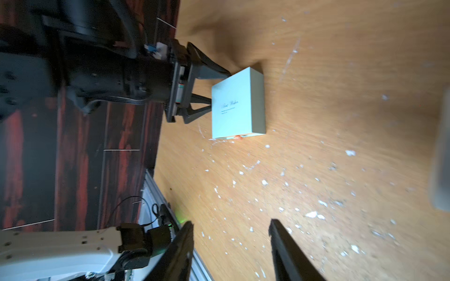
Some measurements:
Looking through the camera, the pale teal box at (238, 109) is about 23.8 centimetres away.
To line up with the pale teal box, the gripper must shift right.
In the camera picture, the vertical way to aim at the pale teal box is up.
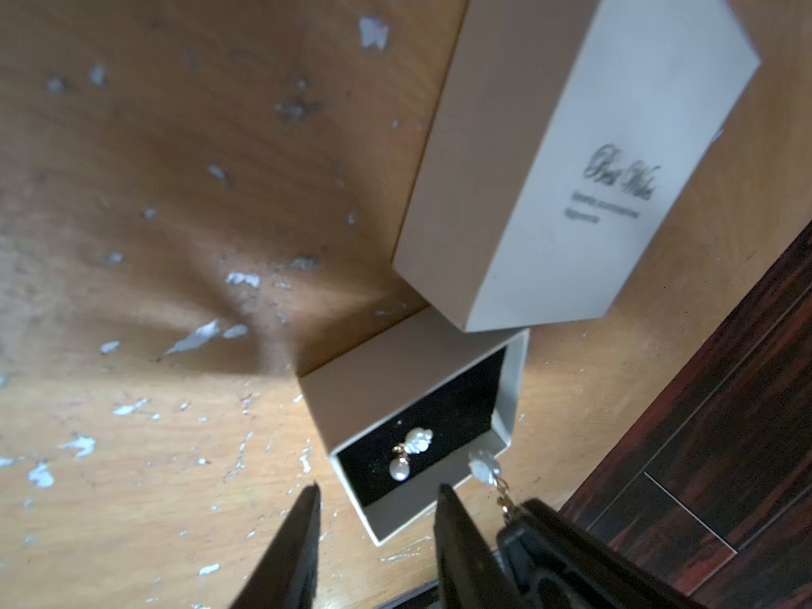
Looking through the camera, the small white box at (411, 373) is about 11.0 centimetres away.
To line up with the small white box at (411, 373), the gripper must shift right.
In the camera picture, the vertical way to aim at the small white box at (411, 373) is up.
